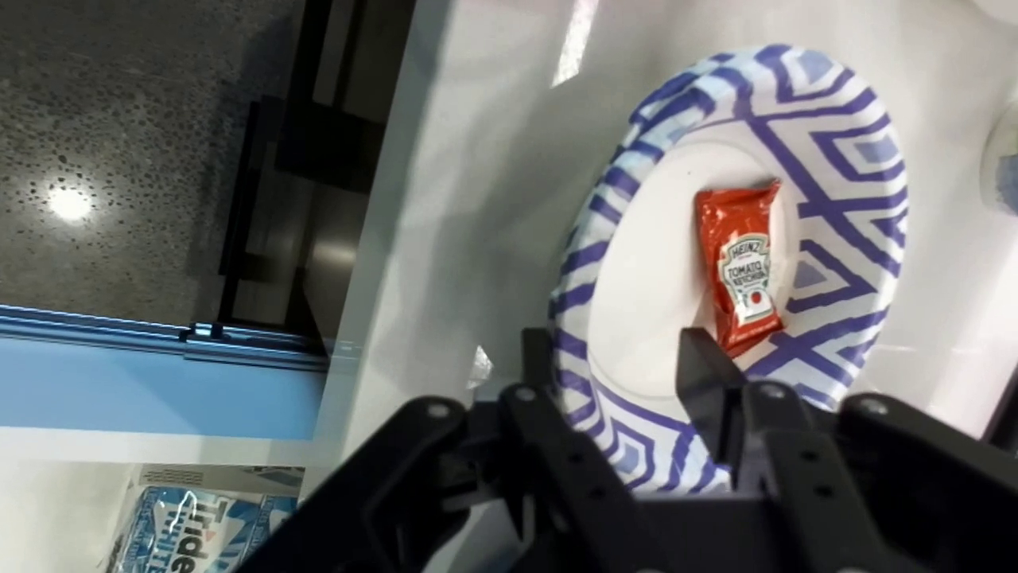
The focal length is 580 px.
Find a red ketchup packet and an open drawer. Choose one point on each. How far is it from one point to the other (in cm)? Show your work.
Red ketchup packet: pixel (740, 271), depth ≈ 21.2 cm
Open drawer: pixel (160, 385), depth ≈ 25.7 cm
Offset in the image plane ≈ 24.2 cm
Depth offset = 25.7 − 21.2 = 4.5 cm
Straight-line distance = √(offset in the image plane² + depth offset²) = √(24.2² + 4.5²) = 24.6 cm
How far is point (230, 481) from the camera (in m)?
0.27
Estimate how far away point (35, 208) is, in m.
0.82
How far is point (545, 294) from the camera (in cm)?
20.2
